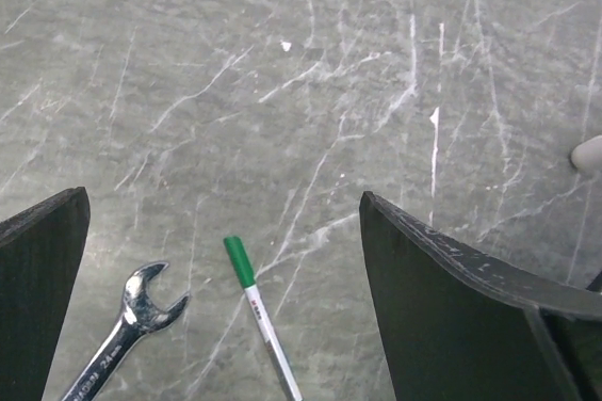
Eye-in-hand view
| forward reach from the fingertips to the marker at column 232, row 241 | 3.7 inches |
